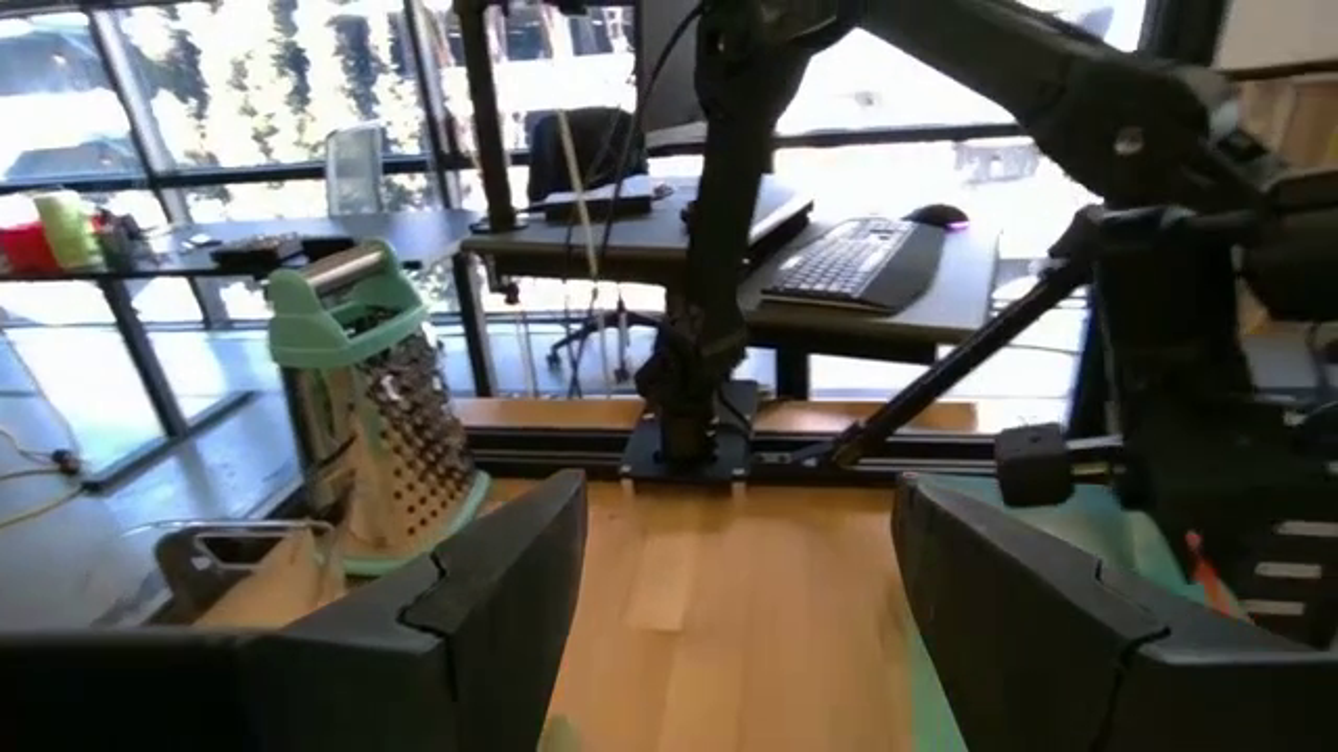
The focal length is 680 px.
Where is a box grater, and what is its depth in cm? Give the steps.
Position in the image: (398, 483)
Opposite edges: (297, 434), (444, 381)
Size in pixels = sqrt((444 - 297)^2 + (434 - 381)^2) = 156 px
Actual size ≈ 12.2 cm
Depth = focal length * actual size / size in pixels = 680 * 12.2 / 156 = 53.2 cm
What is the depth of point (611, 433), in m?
0.732
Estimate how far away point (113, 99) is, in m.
3.411
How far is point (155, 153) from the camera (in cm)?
350.9
